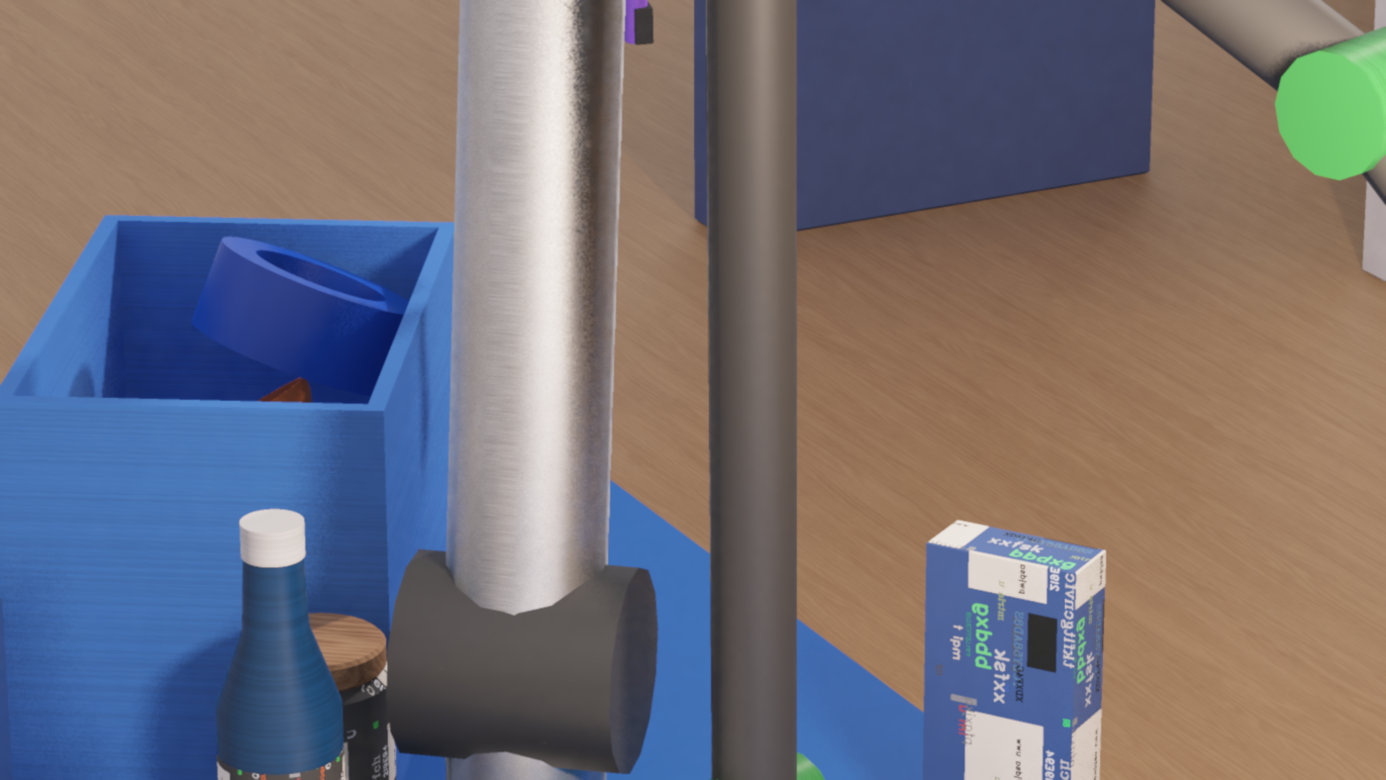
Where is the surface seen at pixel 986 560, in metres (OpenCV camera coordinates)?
(0.144, 0.084, 2.320)

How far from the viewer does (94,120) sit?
19.938 ft

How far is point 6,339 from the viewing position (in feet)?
17.381

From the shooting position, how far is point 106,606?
241.4 cm

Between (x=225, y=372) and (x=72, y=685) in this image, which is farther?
(x=225, y=372)

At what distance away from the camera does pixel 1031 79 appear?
5.727 m

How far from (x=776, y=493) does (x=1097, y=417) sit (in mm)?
2950

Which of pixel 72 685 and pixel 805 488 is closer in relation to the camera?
pixel 72 685

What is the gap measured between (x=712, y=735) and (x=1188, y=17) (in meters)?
0.463

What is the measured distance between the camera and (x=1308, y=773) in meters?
4.213

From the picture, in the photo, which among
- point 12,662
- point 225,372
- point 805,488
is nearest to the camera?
point 12,662

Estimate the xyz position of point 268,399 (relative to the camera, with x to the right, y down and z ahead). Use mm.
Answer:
(-233, 5, 2594)

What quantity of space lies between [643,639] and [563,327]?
17.1 centimetres

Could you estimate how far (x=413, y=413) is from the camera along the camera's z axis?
2.477 meters

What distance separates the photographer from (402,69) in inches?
247.51

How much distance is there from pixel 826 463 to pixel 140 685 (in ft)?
8.326

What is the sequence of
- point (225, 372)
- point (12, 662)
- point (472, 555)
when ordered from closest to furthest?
point (472, 555), point (12, 662), point (225, 372)

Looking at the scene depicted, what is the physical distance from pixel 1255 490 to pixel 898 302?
26.78 inches

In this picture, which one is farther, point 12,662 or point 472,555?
point 12,662

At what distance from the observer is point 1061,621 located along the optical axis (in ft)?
7.577

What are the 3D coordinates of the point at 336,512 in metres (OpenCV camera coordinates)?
(-0.181, 0.062, 2.386)

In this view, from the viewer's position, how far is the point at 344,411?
2.366 m

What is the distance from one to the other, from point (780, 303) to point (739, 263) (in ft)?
0.090
